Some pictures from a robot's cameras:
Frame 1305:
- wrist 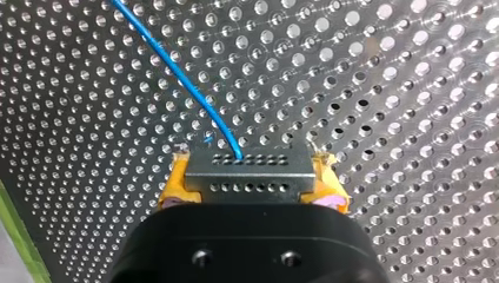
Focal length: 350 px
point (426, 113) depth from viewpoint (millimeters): 246
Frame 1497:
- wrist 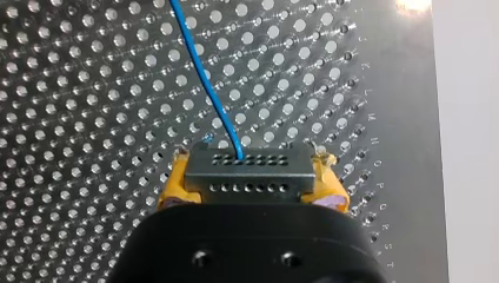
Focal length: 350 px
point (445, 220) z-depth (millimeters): 303
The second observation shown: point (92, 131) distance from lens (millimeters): 312
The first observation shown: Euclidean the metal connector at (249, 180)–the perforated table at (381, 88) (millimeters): 170
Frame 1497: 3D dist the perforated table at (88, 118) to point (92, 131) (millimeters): 12
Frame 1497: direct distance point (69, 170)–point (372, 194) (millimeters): 274
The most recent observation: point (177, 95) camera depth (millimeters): 295
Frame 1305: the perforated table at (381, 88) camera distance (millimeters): 248
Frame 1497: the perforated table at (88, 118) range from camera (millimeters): 308
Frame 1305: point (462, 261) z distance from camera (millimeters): 285
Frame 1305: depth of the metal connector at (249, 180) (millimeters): 116
